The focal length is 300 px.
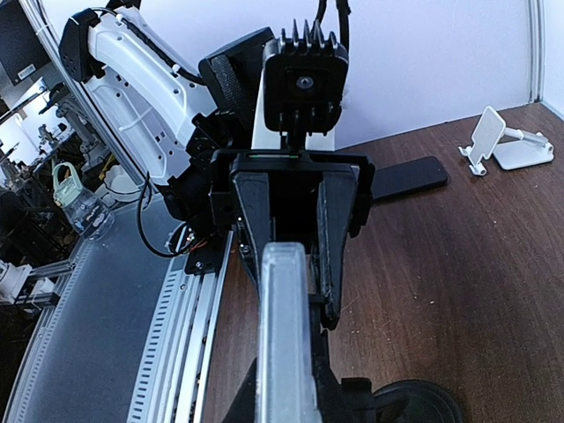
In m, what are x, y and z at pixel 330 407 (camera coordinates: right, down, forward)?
(0.011, 0.048, 0.062)

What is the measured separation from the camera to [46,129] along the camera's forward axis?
8.749 feet

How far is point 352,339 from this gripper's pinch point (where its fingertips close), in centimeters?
25.4

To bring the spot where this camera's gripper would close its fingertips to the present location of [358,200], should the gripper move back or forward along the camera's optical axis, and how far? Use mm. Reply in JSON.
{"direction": "forward", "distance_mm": 102}

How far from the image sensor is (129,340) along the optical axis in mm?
420

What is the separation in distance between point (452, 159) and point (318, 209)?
1.363 ft

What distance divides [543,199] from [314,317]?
42.3cm

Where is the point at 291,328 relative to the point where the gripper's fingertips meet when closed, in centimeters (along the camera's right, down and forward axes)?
(-0.1, -2.9, -3.0)

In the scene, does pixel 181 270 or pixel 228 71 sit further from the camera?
pixel 181 270

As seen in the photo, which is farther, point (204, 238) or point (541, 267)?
point (204, 238)

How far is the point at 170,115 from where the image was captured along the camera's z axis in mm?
278

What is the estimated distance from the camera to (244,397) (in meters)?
0.064

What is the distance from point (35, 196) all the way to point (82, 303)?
3230 millimetres

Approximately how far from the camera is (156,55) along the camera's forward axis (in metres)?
0.255

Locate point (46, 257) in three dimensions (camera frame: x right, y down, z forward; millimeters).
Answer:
(-2346, 468, 2247)

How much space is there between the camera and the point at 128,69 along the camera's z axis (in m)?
0.259

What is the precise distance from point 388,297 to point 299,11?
1.634 ft

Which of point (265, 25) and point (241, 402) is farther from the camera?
point (265, 25)

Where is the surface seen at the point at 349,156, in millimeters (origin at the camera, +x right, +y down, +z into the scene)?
(39, -33, 179)

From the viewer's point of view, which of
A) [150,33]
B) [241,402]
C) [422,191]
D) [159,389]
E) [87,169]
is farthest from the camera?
[87,169]

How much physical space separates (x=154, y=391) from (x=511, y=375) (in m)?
0.442

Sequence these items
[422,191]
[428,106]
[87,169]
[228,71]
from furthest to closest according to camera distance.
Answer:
1. [87,169]
2. [428,106]
3. [422,191]
4. [228,71]

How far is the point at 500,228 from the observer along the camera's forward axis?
1.095 ft

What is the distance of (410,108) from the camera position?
0.572m

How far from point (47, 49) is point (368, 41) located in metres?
0.702

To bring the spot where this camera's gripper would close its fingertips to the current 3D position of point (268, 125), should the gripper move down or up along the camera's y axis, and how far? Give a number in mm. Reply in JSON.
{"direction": "up", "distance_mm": 96}

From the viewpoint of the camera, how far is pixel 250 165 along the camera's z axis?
164mm
